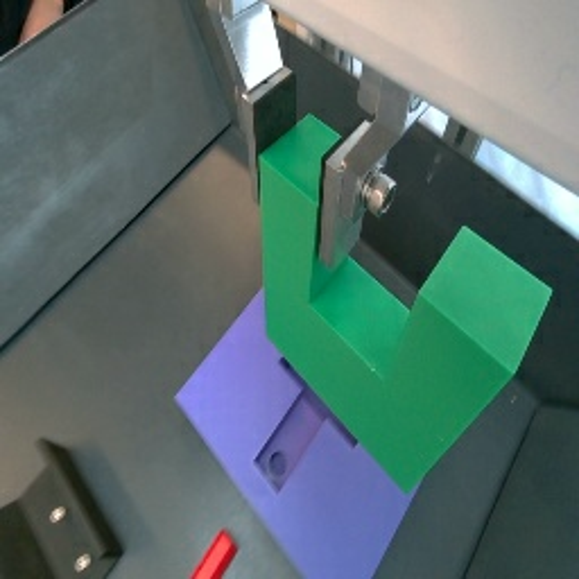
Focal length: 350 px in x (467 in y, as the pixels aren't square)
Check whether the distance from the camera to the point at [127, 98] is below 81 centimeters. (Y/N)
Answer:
Y
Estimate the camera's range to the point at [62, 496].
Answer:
38.9 centimeters
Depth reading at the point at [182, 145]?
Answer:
55.7 centimeters
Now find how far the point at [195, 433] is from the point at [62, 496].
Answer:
15.2 centimeters
